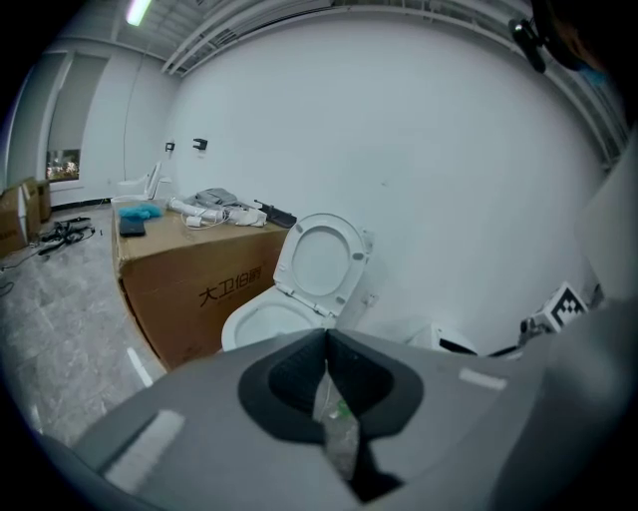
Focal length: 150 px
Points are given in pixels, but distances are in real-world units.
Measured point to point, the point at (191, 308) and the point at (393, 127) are 122.7 centimetres apart.
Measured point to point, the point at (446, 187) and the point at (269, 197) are 102.3 centimetres apart.
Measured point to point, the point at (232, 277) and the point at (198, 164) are 145.7 centimetres apart.
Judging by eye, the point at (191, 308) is 42.7 centimetres from the camera.
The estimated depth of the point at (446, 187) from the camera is 58.7 centimetres.
